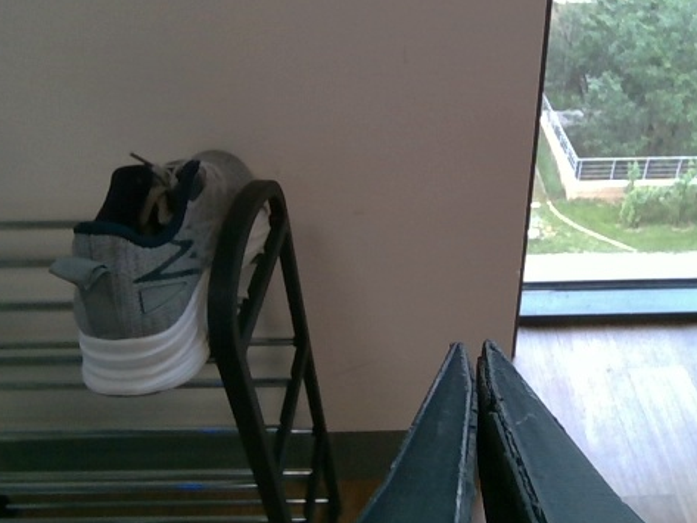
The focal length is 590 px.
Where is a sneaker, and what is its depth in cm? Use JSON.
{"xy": [137, 268], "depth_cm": 34.7}
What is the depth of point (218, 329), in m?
0.398
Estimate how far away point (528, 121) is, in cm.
56.4
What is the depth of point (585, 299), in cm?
118.1
